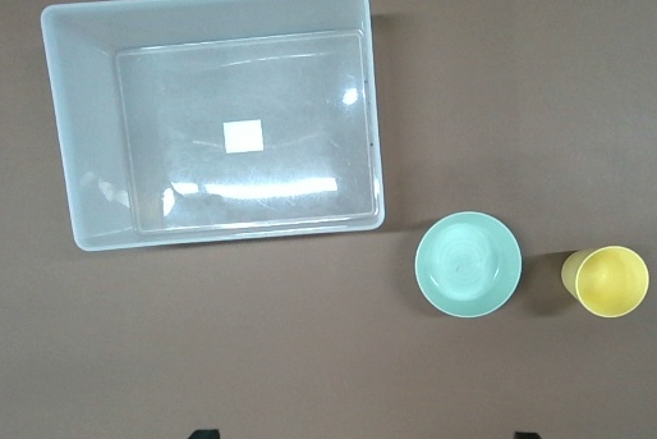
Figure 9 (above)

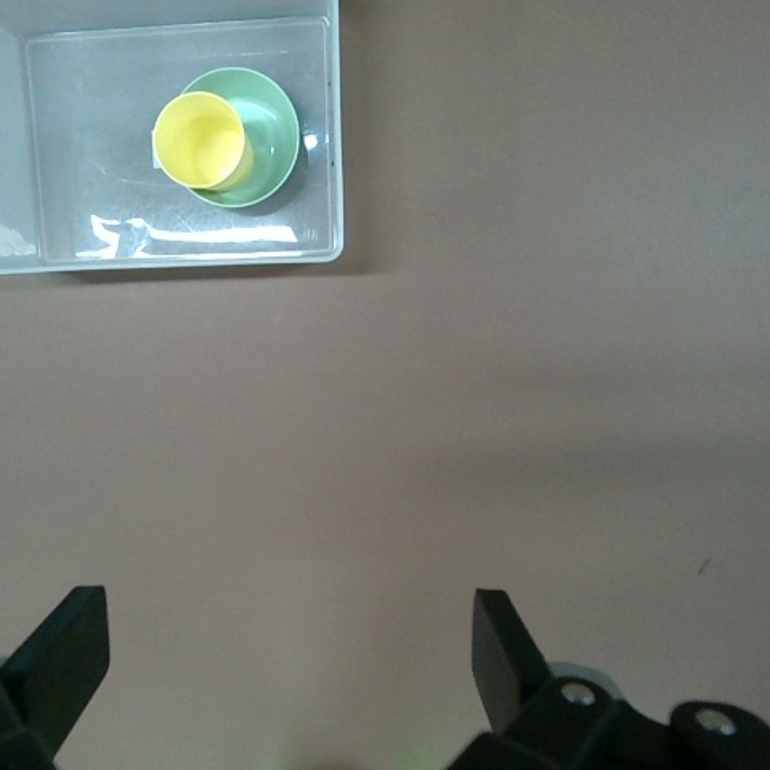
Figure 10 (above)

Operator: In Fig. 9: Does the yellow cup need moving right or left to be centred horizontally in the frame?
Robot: Left
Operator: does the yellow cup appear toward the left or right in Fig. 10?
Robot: Left
